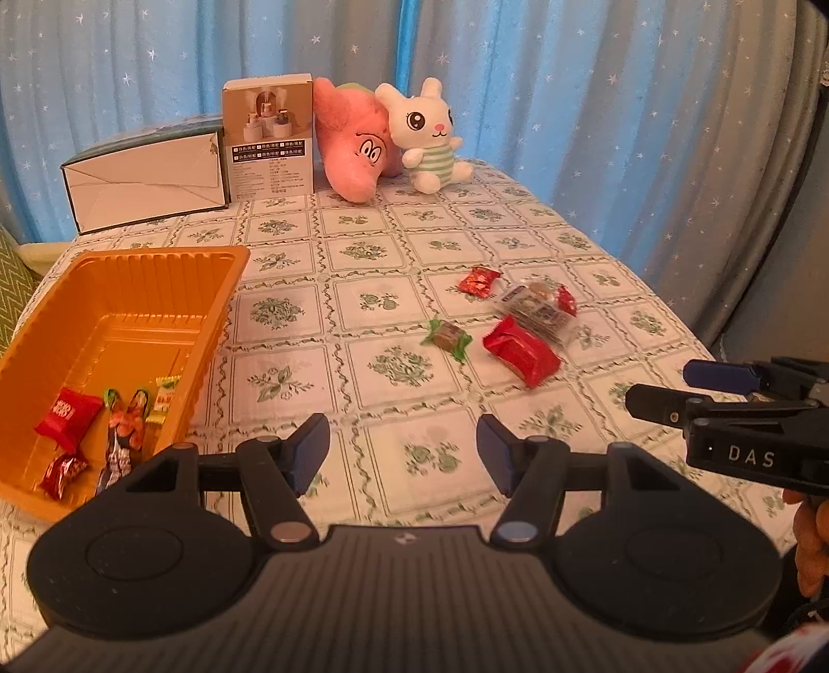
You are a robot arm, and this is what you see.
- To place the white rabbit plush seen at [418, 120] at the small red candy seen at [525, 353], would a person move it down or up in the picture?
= down
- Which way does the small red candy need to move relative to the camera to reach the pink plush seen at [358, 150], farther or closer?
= farther
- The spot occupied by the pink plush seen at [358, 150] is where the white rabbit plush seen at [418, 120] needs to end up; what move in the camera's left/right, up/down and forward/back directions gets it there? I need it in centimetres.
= left: 9.1 / down: 4.1 / forward: 2.1
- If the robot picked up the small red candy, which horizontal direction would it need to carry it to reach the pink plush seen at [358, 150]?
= left
